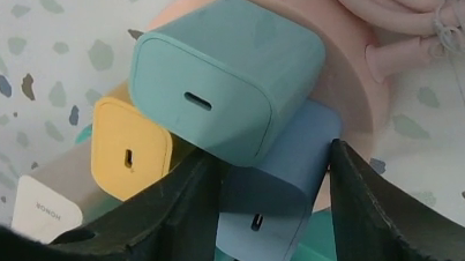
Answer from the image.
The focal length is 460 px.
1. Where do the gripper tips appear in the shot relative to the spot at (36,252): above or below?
Above.
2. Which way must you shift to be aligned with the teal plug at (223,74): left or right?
left
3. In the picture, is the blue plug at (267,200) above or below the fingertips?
Below.
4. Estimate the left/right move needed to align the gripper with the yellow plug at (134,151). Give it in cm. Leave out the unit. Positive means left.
+4.3
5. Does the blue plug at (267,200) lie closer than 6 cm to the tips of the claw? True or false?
True.
